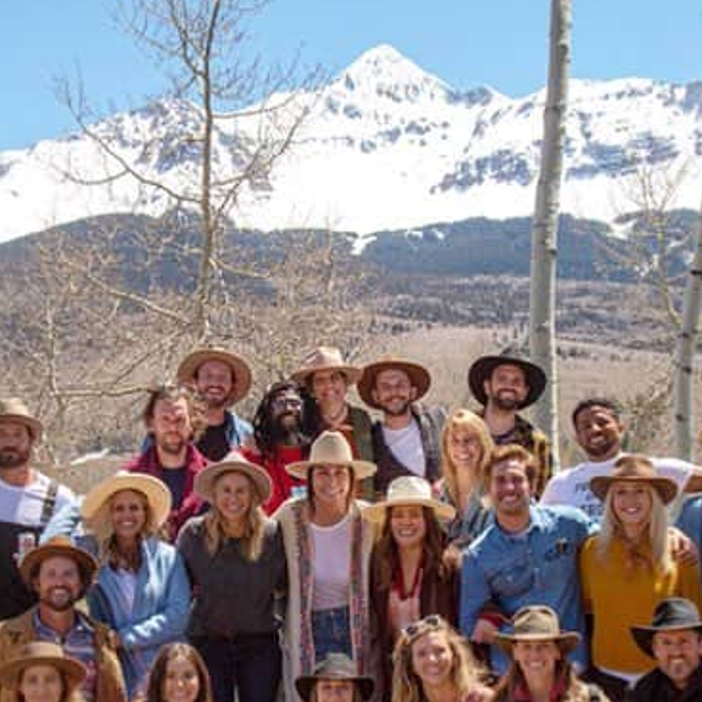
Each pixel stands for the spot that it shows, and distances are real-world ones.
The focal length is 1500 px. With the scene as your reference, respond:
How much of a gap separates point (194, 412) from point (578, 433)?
2.30 m

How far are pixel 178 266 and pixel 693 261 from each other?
10.6 meters

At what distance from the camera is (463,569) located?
7.80m

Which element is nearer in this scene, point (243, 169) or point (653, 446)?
point (243, 169)

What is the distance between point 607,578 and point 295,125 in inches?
582

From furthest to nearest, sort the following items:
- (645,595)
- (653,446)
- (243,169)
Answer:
(653,446) → (243,169) → (645,595)

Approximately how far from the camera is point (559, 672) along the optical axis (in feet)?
23.9

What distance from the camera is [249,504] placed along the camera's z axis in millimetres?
7960

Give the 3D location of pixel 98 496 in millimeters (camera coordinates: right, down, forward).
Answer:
(-1335, 769, 7881)

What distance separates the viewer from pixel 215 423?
894 cm

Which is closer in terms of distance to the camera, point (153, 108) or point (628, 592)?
point (628, 592)

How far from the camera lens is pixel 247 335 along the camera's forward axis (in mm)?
25729

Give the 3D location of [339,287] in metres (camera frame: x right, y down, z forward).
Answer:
(-0.23, -1.25, 29.95)

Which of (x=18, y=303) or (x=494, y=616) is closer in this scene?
(x=494, y=616)

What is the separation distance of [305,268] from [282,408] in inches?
716

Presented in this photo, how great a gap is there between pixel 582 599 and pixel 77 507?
9.18ft

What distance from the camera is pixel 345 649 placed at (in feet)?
25.8

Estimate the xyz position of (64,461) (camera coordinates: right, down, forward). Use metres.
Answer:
(-5.34, 2.07, 27.76)

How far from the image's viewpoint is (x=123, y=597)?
7827mm

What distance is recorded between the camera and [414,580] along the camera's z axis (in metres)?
8.01

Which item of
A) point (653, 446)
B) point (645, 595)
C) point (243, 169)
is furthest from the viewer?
point (653, 446)

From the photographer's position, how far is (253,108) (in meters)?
21.5

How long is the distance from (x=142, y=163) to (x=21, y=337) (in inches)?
678
